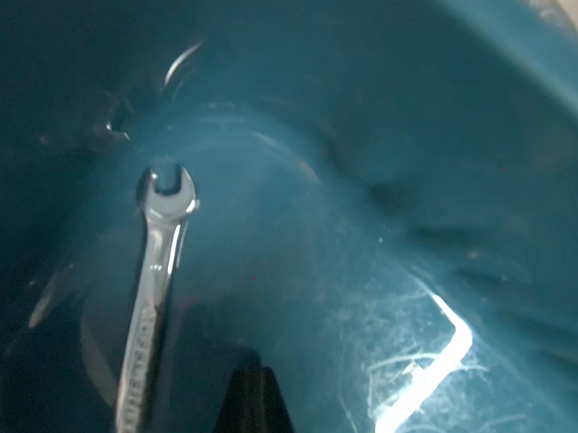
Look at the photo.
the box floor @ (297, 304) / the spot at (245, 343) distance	1.9 cm
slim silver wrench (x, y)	(159, 279)
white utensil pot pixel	no white utensil pot in view
